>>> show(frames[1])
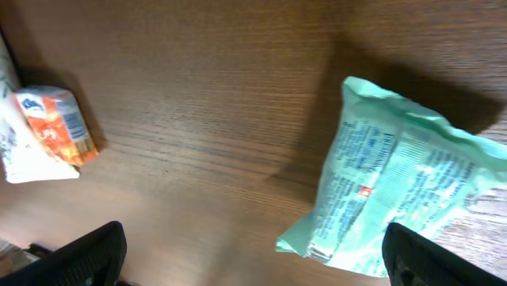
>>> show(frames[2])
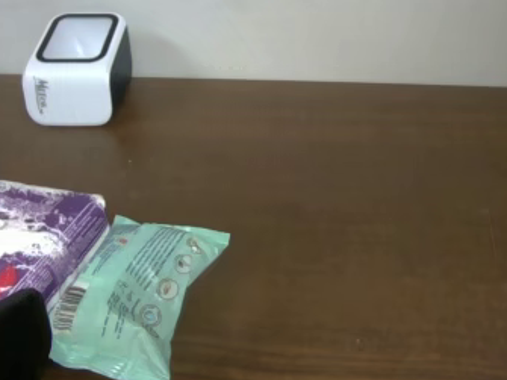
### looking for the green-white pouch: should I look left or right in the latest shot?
Left

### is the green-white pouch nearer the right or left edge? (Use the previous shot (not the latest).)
Right

